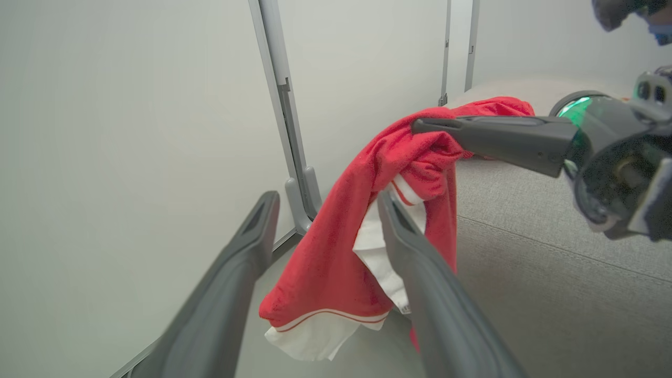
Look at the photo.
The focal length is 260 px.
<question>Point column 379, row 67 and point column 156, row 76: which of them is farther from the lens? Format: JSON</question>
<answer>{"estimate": "point column 379, row 67"}</answer>
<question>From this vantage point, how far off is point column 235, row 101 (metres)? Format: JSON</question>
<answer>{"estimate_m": 0.559}</answer>
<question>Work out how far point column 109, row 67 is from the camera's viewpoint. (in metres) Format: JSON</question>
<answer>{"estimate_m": 0.383}</answer>
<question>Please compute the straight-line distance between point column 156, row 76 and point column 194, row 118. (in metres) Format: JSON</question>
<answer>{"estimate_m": 0.094}</answer>
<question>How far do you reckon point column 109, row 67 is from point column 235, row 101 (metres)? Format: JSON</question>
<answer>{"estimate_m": 0.221}</answer>
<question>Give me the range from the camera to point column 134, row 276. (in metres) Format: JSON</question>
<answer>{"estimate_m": 0.478}</answer>
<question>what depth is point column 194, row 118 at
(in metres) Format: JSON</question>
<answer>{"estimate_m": 0.500}</answer>
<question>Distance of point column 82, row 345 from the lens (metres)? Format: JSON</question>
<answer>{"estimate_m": 0.428}</answer>
